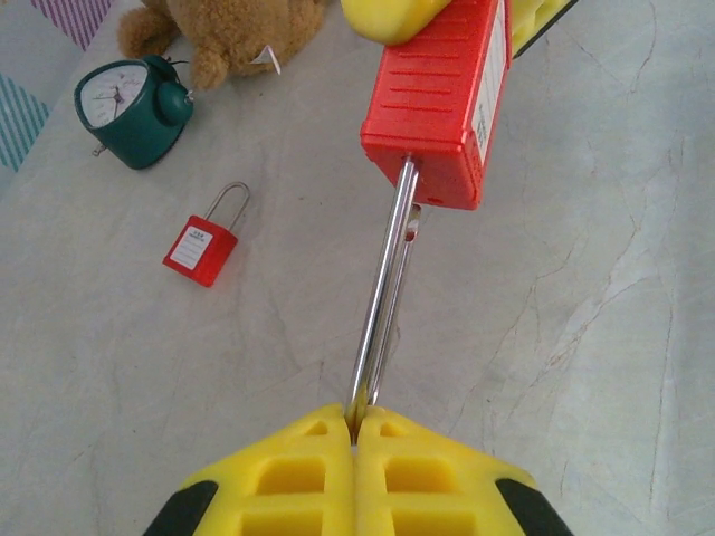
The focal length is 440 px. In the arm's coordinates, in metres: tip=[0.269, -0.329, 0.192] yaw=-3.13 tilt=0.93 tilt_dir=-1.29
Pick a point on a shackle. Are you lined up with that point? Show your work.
Shackle: pixel (380, 290)
Where the gripper would land, going straight down: (455, 454)
Error right in the image ≈ 0.012 m, after correcting for the viewing angle (in raw pixels, the point is left of the landing spot)
Error up in the image ≈ 0.025 m
Image right, in the arm's axes = (cos(yaw), sin(yaw)) = (cos(-3.13), sin(-3.13)) = (-1.000, -0.012)
Image up, in the arm's axes = (-sin(yaw), cos(yaw)) = (0.012, -1.000)
Move = error right * image right + error up * image up = 0.012 * (-1.000, -0.012) + 0.025 * (0.012, -1.000) = (-0.012, -0.025) m
New position = tip + move = (0.269, -0.329) + (-0.012, -0.025) = (0.257, -0.354) m
Distance to move = sqrt((-0.012)^2 + (-0.025)^2) = 0.028 m
Lined up (within 0.02 m)? 0.028 >= 0.02, so no
